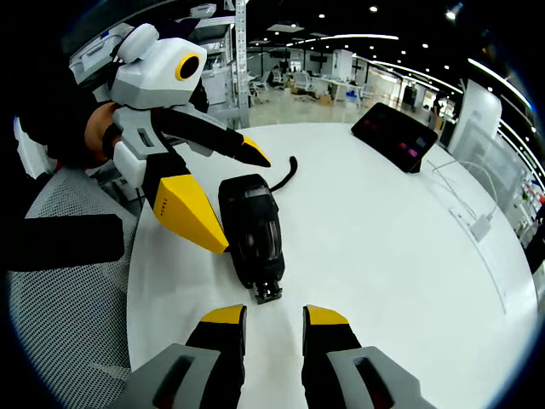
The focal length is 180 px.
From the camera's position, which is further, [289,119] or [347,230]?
[289,119]

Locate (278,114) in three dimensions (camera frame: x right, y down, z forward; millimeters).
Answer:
(62, -1760, 2780)

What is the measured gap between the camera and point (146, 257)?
0.189m

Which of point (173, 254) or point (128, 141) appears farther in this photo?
point (173, 254)

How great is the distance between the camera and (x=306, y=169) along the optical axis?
1.025 ft

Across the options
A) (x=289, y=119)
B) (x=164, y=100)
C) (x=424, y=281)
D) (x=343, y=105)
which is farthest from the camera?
(x=343, y=105)

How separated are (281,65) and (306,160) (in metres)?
5.347

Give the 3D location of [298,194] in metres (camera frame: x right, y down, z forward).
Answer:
(0.034, -0.032, 0.265)

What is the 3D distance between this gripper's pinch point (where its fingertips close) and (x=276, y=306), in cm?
4.1

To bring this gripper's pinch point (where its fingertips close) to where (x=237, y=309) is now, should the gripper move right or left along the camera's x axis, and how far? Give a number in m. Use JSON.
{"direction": "left", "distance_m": 0.026}

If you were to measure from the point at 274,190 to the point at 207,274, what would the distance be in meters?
0.154

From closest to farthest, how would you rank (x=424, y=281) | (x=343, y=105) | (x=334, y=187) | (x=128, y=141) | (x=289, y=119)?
(x=128, y=141), (x=424, y=281), (x=334, y=187), (x=289, y=119), (x=343, y=105)

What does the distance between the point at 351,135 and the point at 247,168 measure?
32.4 centimetres

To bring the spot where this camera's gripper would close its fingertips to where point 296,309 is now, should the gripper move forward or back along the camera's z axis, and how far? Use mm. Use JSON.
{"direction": "forward", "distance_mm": 30}

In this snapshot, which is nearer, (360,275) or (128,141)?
(128,141)

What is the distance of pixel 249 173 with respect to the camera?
1.030 feet

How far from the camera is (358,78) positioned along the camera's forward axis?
3566 mm

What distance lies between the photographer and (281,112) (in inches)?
112.22

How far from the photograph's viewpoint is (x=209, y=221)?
90 millimetres

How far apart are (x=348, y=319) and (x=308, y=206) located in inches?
6.06

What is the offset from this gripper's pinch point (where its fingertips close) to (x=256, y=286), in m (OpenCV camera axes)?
(-0.021, 0.003, 0.030)

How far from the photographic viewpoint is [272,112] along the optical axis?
285.2 centimetres

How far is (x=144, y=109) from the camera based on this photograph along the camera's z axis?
9.4 centimetres

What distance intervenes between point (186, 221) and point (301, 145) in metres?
0.360

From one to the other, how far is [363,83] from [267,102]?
9.547 ft

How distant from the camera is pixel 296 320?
5.83 inches

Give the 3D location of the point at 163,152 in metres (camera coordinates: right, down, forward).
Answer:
(-0.061, -0.035, 0.081)
